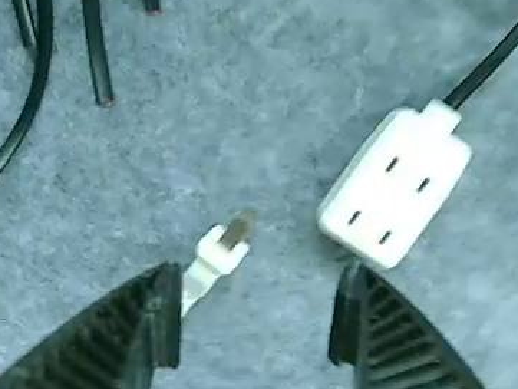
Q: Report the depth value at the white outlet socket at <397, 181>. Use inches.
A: ~8.3 in.
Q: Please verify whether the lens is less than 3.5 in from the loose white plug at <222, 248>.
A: No.
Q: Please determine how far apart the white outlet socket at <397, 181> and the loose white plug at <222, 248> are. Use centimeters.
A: ~6.1 cm.
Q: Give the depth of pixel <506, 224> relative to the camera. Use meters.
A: ~0.229 m.
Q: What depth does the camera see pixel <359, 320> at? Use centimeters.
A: ~11.4 cm.
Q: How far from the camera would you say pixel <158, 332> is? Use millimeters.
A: ~119 mm.
